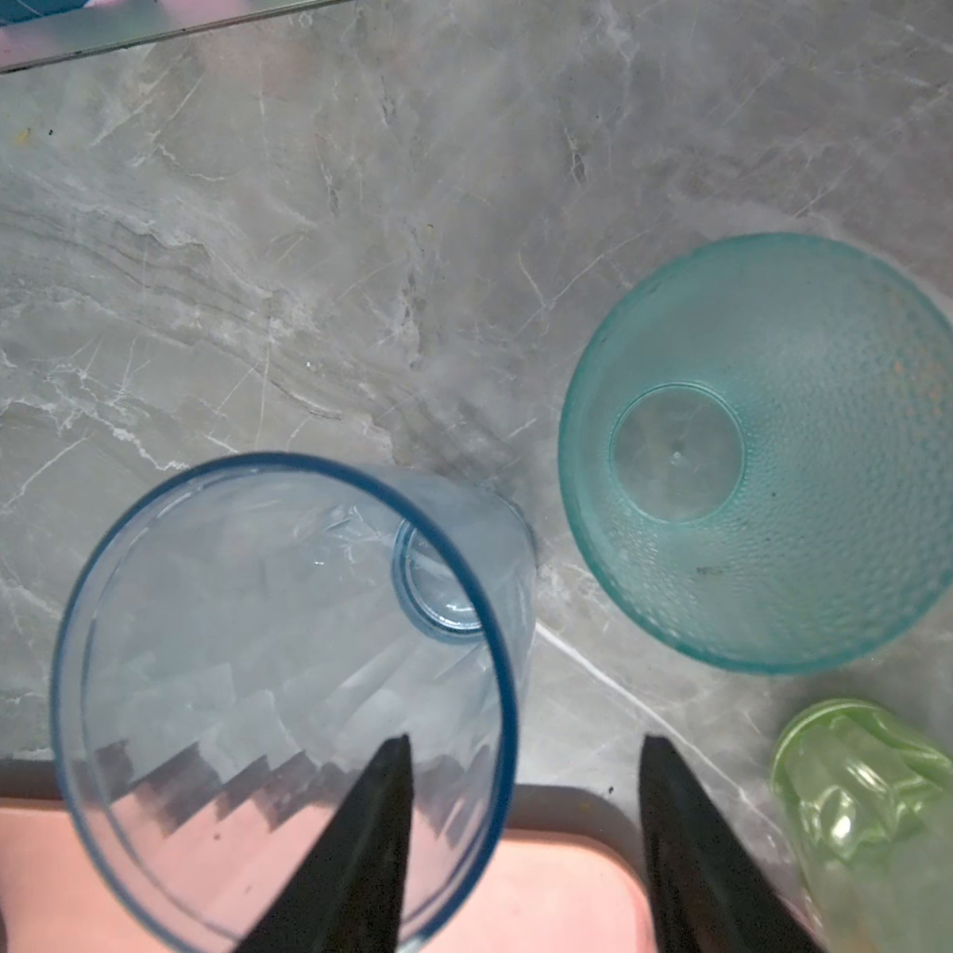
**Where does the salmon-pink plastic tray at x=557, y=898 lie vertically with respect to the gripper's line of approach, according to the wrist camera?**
15.9 cm down.

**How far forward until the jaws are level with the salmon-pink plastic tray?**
6.0 cm.

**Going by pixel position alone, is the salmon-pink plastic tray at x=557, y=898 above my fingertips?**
No.

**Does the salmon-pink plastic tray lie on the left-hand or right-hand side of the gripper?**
Right.

